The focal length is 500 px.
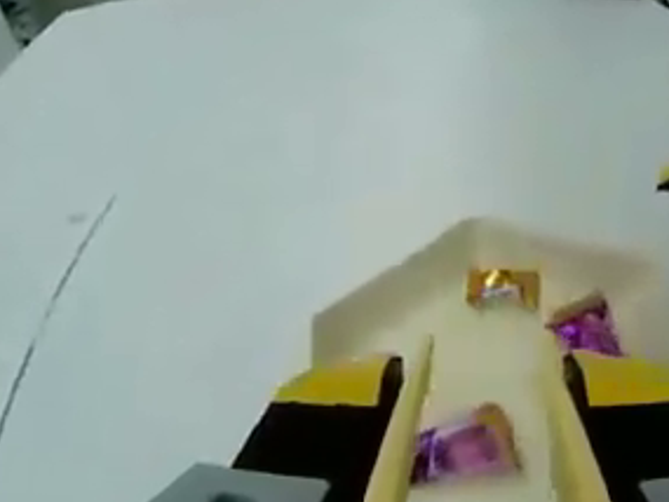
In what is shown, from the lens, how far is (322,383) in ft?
0.327

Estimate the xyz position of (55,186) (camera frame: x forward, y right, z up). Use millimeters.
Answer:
(505, -327, 52)

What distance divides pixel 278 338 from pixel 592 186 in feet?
0.792

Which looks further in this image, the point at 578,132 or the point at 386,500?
the point at 578,132

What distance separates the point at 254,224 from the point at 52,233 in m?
0.243

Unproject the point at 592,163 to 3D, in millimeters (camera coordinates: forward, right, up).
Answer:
(328, 190, 62)

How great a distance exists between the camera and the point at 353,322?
11.50 inches

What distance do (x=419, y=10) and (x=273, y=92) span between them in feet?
0.649

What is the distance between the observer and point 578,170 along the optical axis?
327 millimetres

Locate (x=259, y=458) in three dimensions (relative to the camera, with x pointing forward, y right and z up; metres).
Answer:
(0.079, -0.015, -0.035)

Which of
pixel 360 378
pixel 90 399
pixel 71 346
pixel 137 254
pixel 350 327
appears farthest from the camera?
pixel 137 254

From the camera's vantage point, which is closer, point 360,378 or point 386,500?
point 386,500

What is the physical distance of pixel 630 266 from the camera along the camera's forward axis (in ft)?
0.801

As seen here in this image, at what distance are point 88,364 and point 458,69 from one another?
41.8 cm

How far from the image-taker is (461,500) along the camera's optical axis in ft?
0.754

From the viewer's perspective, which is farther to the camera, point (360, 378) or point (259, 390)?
point (259, 390)

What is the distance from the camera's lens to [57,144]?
0.560m

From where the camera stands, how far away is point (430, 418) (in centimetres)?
26.0

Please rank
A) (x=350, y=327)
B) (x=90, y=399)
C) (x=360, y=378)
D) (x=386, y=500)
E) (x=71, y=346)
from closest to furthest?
(x=386, y=500), (x=360, y=378), (x=350, y=327), (x=90, y=399), (x=71, y=346)

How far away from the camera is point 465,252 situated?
296 millimetres

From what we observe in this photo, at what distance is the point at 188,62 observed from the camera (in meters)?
0.580

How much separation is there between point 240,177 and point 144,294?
131 millimetres

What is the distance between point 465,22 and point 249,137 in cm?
26.0
